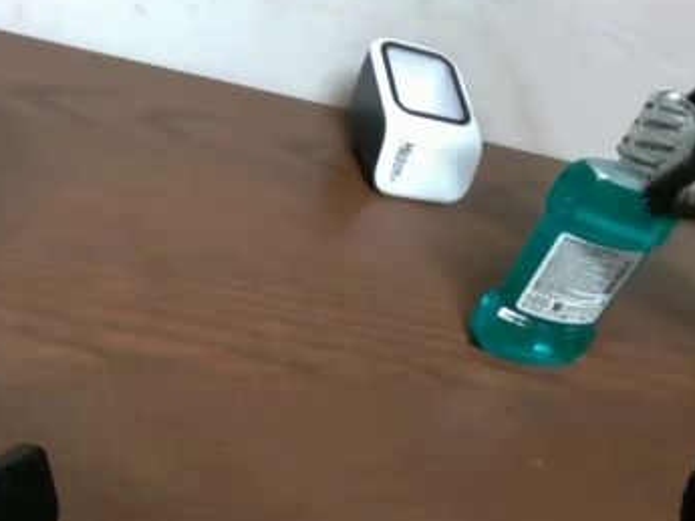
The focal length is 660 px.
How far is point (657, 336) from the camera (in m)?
0.494
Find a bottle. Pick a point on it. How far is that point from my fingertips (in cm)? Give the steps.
Where the fingertips would meet: at (359, 485), depth ~ 9.5 cm
Bottle: at (599, 232), depth ~ 34.1 cm
Ahead = object depth - fingertip depth = 34.1 - 9.5 = 24.6 cm
Right of the fingertips ~ 12.3 cm
Down from the fingertips ~ -4.5 cm
Total distance = sqrt(ahead**2 + right**2 + down**2) = sqrt(24.6**2 + 12.3**2 + (-4.5)**2) = 27.9 cm
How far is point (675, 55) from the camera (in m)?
0.666
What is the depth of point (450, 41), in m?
0.599
